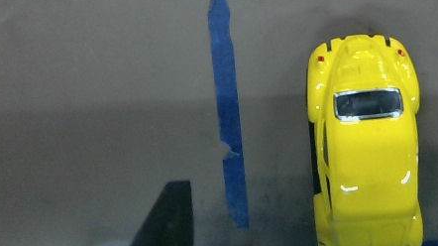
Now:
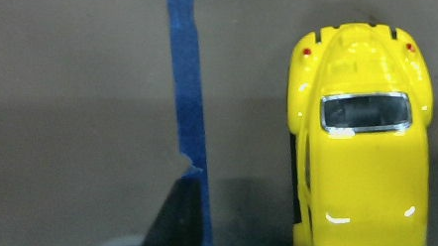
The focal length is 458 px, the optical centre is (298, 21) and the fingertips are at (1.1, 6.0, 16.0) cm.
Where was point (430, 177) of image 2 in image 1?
[419, 152]
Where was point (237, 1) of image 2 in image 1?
[264, 20]
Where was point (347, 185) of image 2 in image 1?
[355, 160]
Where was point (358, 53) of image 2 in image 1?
[360, 58]
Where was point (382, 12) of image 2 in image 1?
[378, 24]
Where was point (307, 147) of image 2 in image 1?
[324, 132]
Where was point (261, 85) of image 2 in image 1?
[284, 86]
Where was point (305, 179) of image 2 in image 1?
[323, 156]
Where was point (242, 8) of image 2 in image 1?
[268, 25]
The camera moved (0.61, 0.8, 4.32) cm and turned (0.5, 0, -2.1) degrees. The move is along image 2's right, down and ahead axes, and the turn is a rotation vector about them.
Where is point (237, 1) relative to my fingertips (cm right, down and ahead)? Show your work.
Same point in image 1: (264, 20)
Lens distortion: small
Corrected for the turn = (264, 20) rotated by (-0.5, 0, 2.1) degrees = (264, 23)
Shift in x = 264 − 237 = 27 px
Pixels from centre = 264 − 298 = -34 px
Depth = (focal length × move right − pixels from centre × move ahead) ÷ shift = (458 × 0.61 − (-34) × 4.32) ÷ 27 = (279.38 − (-146.88)) ÷ 27 = 426.26 ÷ 27 = 15.8 cm
Right of the camera = (x − centre x) × depth ÷ focal length = (237 − 298) × 15.8 ÷ 458 = -2.1 cm
Down from the camera = (y − centre y) × depth ÷ focal length = (1 − 21) × 15.8 ÷ 458 = -0.7 cm
From the fingertips = (right, down, depth) − fingertips = (-2.1, -0.7, 15.8) − (1.1, 6.0, 16.0) = (-3.2, -6.7, -0.2) cm
Would closing now pinch that exact spot? no
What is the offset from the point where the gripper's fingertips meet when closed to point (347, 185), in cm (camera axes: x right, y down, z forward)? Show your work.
Same point in image 1: (355, 160)
Lens distortion: small
Corrected for the turn = (355, 160) rotated by (-0.5, 0, 2.1) degrees = (350, 166)
Shift in y = 166 − 185 = -19 px
Pixels from centre = 166 − 21 = 145 px
Depth = (focal length × move down − pixels from centre × move ahead) ÷ shift = (458 × 0.8 − 145 × 4.32) ÷ (-19) = (366.4 − 626.4) ÷ (-19) = -260 ÷ (-19) = 13.7 cm
Right of the camera = (x − centre x) × depth ÷ focal length = (347 − 298) × 13.7 ÷ 458 = 1.5 cm
Down from the camera = (y − centre y) × depth ÷ focal length = (185 − 21) × 13.7 ÷ 458 = 4.9 cm
From the fingertips = (right, down, depth) − fingertips = (1.5, 4.9, 13.7) − (1.1, 6.0, 16.0) = (0.4, -1.1, -2.3) cm
Would closing now pinch that exact spot? maybe
